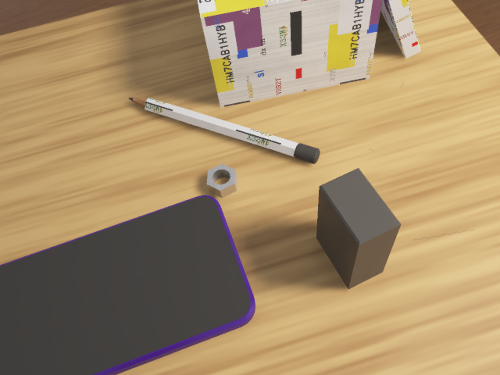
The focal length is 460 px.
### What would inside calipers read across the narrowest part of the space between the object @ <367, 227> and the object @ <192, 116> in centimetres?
approx. 4.1 cm

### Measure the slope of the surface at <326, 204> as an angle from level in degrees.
approx. 89 degrees

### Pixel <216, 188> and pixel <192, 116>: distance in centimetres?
approx. 5.7 cm

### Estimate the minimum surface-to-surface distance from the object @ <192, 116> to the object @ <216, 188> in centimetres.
approx. 2.2 cm

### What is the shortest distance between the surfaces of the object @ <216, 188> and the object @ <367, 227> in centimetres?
approx. 5.4 cm

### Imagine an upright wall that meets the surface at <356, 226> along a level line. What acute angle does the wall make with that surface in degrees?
approx. 90 degrees

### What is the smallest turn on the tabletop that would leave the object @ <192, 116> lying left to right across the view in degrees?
approx. 25 degrees

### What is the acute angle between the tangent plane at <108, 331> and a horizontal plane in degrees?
approx. 0 degrees

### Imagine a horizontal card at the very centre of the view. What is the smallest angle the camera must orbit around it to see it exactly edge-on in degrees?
approx. 57 degrees

